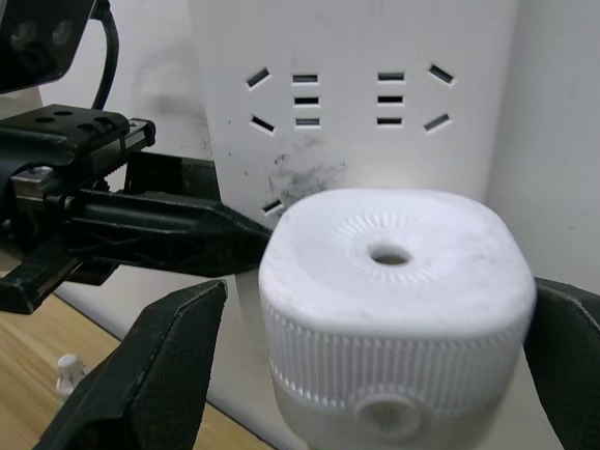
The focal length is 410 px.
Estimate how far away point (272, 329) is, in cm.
8.0
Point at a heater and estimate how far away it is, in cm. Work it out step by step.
Pixel: (395, 312)
Edge pixels: (263, 310), (523, 344)
Size in pixels = sqrt((523 - 263)^2 + (344 - 310)^2) = 262 px
True size ≈ 5.0 cm
Distance from the camera = focal length * true size / size in pixels = 410 * 5.0 / 262 = 7.8 cm
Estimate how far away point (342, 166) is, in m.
0.118
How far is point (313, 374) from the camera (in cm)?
7.7
